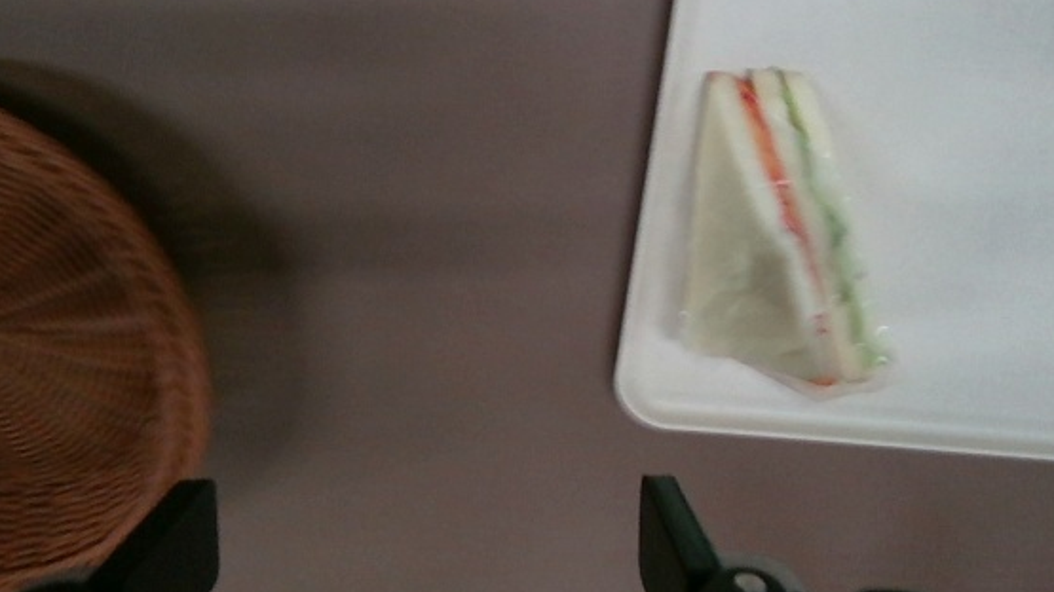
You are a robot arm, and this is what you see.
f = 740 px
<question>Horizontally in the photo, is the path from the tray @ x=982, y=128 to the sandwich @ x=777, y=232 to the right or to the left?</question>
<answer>left</answer>
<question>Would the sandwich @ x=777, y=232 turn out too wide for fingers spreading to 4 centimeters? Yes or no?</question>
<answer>Yes.</answer>
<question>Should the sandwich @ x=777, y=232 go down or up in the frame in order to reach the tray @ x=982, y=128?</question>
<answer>up</answer>
